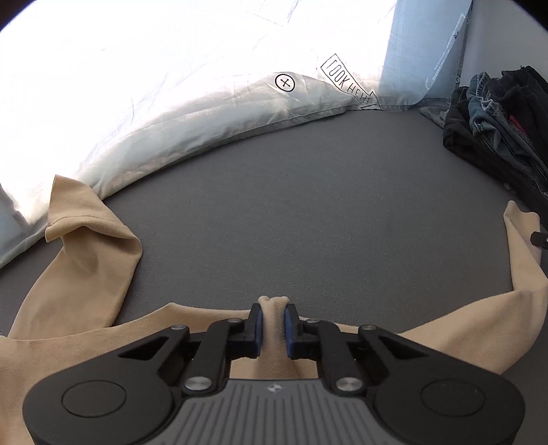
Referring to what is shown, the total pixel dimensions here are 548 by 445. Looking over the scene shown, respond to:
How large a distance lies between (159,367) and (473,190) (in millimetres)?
391

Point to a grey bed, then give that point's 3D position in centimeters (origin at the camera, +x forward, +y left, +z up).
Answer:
[308,191], at (24.0, -3.4, 5.5)

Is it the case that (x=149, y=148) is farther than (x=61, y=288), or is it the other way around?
(x=149, y=148)

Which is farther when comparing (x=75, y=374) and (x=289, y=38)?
(x=289, y=38)

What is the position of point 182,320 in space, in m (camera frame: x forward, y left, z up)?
(0.150, 0.057, -0.045)

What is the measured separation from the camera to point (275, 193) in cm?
23.6

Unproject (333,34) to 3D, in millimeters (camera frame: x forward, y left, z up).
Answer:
(254, -84, 298)

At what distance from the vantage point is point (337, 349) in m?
0.080

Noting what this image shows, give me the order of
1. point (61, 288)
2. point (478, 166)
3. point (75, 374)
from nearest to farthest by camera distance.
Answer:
1. point (75, 374)
2. point (61, 288)
3. point (478, 166)

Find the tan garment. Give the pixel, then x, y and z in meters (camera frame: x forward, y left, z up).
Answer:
(102, 342), at (0.131, 0.111, -0.061)

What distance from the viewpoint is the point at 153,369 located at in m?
0.063

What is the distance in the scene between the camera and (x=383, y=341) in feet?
0.280

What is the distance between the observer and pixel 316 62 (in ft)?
0.949

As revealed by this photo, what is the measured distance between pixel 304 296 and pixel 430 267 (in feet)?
0.392

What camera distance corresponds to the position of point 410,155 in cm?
29.4

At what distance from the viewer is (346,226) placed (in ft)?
0.714

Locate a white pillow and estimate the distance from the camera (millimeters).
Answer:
[171, 102], 224 millimeters

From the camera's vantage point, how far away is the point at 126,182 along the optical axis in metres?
0.232

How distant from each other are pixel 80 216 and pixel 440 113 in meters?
0.575

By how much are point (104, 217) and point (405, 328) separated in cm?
25.7
